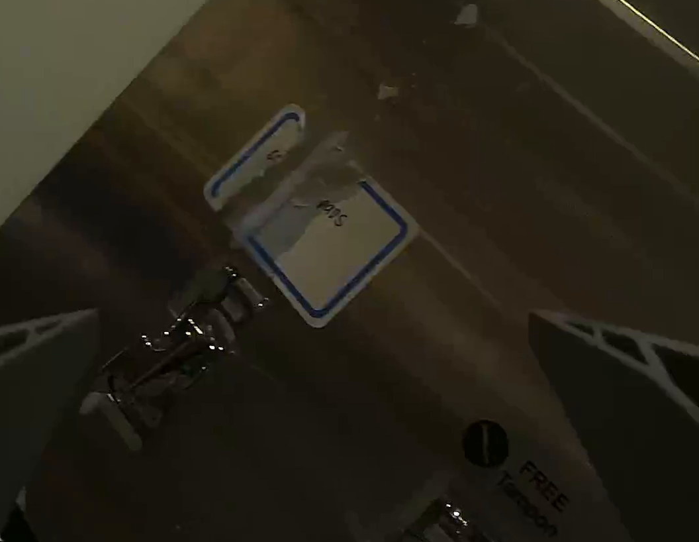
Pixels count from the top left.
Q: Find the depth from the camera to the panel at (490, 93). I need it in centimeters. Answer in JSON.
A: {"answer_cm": 25.7}
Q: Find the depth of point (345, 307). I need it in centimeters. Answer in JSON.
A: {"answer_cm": 26.0}
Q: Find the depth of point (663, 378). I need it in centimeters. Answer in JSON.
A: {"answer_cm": 8.4}
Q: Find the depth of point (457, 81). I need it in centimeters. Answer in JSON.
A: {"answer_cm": 26.2}
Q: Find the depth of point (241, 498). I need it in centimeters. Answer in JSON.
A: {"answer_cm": 25.9}
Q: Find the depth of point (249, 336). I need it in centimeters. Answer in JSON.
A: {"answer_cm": 26.9}
